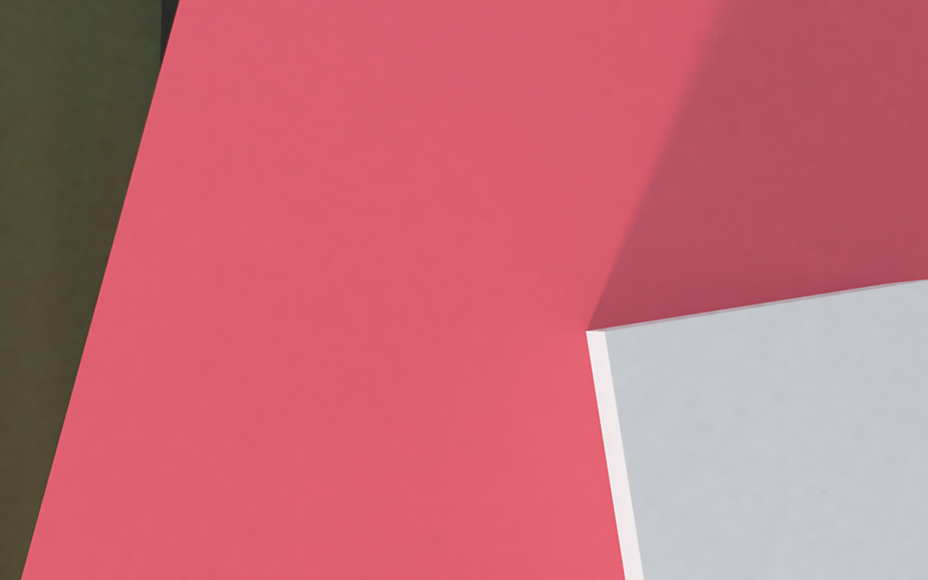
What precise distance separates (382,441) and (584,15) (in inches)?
2.85

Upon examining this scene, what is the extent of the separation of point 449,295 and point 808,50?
67mm

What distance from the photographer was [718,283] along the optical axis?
1.181ft

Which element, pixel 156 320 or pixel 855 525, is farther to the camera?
pixel 156 320

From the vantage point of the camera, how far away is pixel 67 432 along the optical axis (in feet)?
1.180

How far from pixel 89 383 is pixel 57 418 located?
1.040 feet

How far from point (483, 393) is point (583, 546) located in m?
0.028

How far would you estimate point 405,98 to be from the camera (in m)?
0.361

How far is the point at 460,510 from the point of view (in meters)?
0.360

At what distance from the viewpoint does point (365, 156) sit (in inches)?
14.19

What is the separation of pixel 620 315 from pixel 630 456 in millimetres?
51

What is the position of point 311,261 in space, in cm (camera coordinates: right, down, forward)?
(-2.3, -0.4, 36.0)

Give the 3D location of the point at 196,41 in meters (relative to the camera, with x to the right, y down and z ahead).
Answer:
(-0.041, -0.038, 0.361)

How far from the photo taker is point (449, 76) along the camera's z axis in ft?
1.183

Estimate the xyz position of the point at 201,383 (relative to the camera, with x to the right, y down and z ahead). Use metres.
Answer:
(-0.040, 0.014, 0.360)

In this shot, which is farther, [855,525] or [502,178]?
[502,178]

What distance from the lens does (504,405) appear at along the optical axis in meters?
0.360

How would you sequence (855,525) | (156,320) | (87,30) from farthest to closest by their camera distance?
(87,30), (156,320), (855,525)

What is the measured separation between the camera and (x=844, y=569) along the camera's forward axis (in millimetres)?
313

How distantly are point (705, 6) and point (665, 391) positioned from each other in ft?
0.247

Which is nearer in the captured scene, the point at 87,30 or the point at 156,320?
the point at 156,320

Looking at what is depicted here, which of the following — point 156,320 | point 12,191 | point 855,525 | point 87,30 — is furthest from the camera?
point 87,30

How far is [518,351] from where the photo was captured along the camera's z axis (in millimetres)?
360
